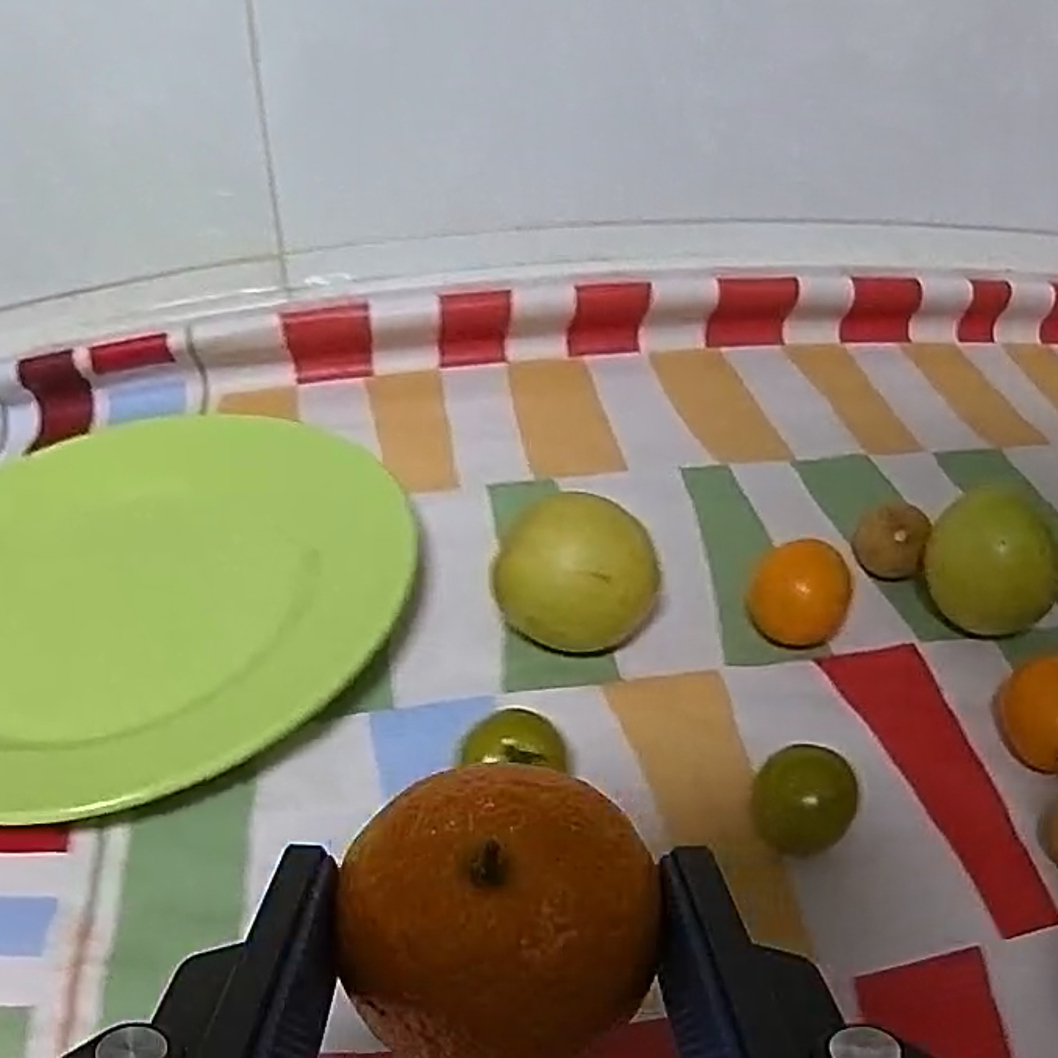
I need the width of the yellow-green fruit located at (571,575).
4.9 cm

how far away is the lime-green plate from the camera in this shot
32.2 cm

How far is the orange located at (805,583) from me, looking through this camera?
28.5 cm

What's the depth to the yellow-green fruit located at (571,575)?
27.6 cm

